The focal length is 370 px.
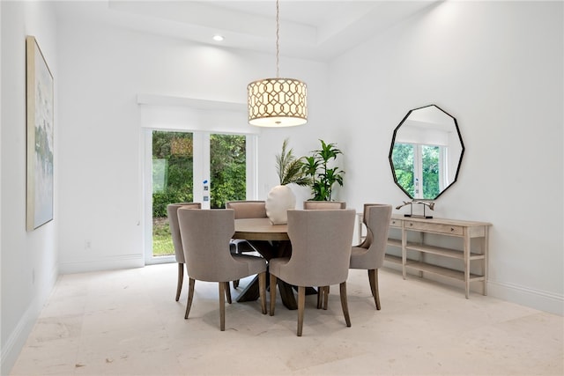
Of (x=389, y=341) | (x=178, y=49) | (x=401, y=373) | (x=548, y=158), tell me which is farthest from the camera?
(x=178, y=49)

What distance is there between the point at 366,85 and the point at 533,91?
7.47 ft

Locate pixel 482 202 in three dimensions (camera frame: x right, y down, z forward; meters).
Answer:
(1.89, 0.14, 3.52)

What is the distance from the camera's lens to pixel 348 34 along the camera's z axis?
485 centimetres

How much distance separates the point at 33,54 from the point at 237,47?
3.07 m

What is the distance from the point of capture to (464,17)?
3.67 m

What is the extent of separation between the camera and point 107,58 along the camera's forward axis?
4543mm

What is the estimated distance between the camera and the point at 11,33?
2178mm

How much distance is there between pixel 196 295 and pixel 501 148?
3.07 m

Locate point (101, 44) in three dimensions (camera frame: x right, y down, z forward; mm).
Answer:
(-2173, -1732, 4504)

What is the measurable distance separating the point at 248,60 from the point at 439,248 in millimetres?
3558

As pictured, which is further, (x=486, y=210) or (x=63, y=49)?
(x=63, y=49)

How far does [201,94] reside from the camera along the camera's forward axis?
5031 mm

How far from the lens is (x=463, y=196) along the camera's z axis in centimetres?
370

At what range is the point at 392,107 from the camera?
4.63 meters

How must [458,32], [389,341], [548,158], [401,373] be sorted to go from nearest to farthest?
[401,373] → [389,341] → [548,158] → [458,32]

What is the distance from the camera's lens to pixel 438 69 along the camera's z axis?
3.98 m

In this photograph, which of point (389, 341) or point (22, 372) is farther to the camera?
point (389, 341)

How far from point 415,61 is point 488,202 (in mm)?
1831

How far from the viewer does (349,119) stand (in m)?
5.43

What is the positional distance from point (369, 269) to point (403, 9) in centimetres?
296

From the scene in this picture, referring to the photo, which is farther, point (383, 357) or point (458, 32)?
point (458, 32)

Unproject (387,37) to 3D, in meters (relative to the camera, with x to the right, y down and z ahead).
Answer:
(1.33, -1.90, 4.70)
